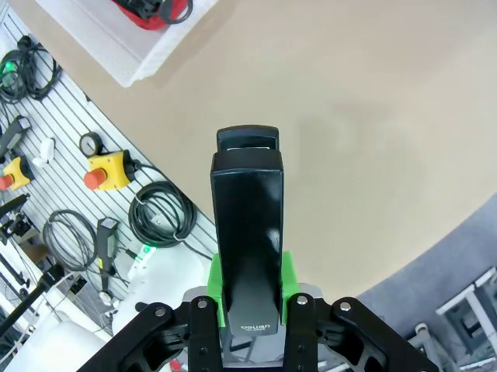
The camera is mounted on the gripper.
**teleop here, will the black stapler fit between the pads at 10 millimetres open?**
no

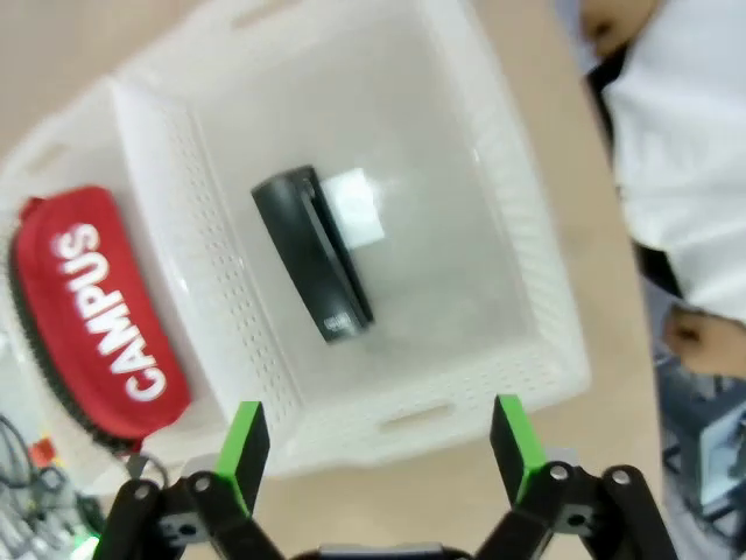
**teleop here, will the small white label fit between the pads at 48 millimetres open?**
yes

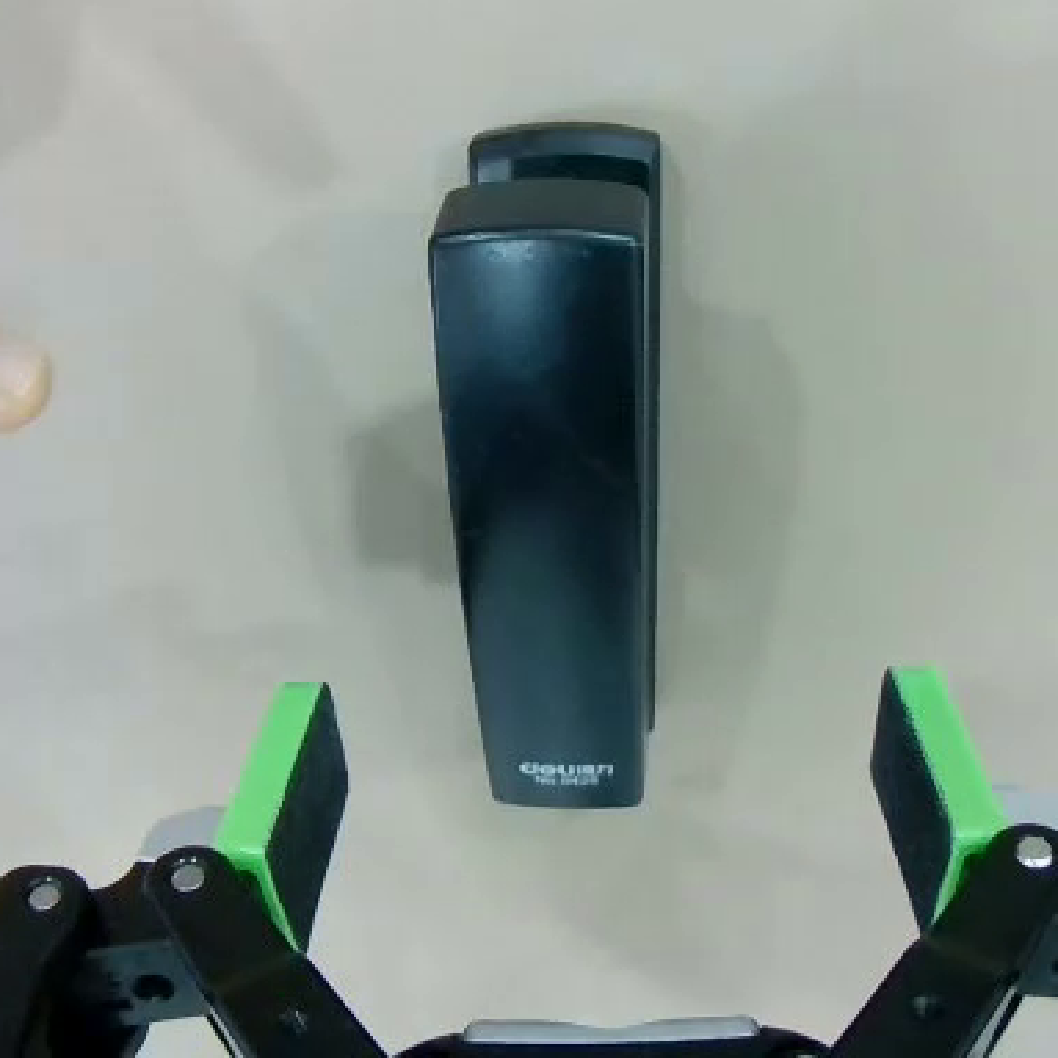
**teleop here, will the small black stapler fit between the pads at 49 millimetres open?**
yes

